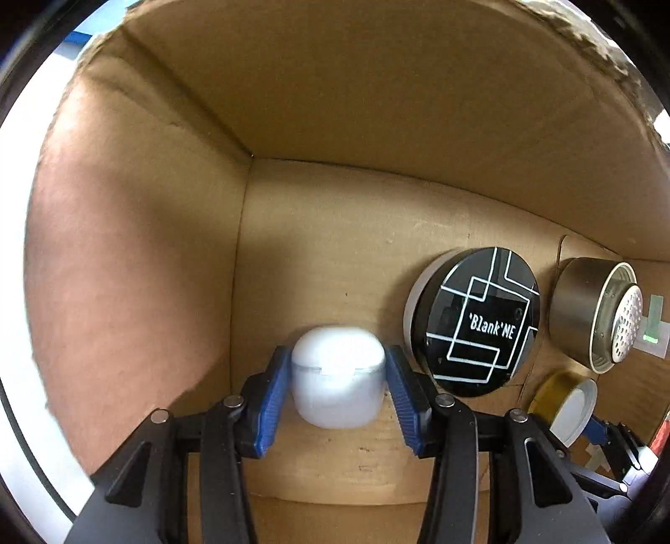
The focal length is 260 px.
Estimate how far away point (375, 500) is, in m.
0.15
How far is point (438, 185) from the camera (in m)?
0.12
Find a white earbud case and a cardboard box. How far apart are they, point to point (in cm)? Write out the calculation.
White earbud case: at (338, 377), depth ~ 10.6 cm
Cardboard box: at (377, 105), depth ~ 6.0 cm
Offset across the image ~ 9.2 cm
Depth offset = 10.6 - 6.0 = 4.6 cm
Straight-line distance = sqrt(offset across the image**2 + depth offset**2) = sqrt(9.2**2 + 4.6**2) = 10.3 cm
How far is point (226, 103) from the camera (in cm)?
6.1
